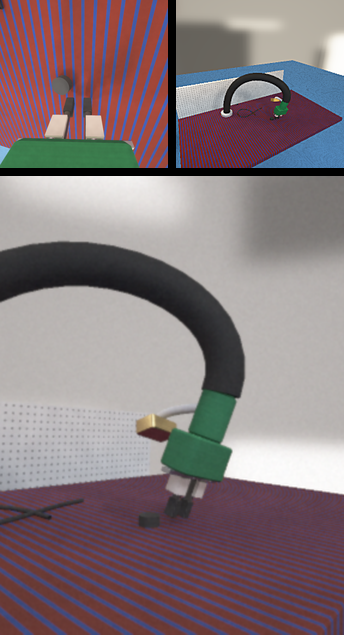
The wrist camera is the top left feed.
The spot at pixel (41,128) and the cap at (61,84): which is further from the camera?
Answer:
I think the spot at pixel (41,128).
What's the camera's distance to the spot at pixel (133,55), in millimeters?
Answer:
I'd say 98 millimeters.
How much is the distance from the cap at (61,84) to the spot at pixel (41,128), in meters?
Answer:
~0.143 meters
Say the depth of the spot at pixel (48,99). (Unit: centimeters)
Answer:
The spot at pixel (48,99) sits about 15.3 centimeters away.
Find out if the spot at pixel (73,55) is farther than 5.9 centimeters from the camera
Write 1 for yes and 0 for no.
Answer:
1
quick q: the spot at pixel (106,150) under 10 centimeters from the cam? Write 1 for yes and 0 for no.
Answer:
1
